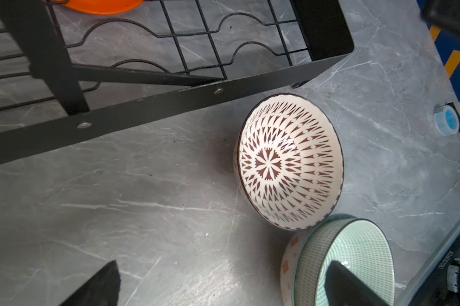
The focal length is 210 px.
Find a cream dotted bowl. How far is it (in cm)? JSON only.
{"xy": [289, 157], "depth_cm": 23.9}
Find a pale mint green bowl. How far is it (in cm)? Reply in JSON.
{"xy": [349, 241], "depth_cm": 22.1}
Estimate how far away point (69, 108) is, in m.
0.121
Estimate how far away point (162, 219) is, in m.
0.196
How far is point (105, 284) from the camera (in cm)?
7.8
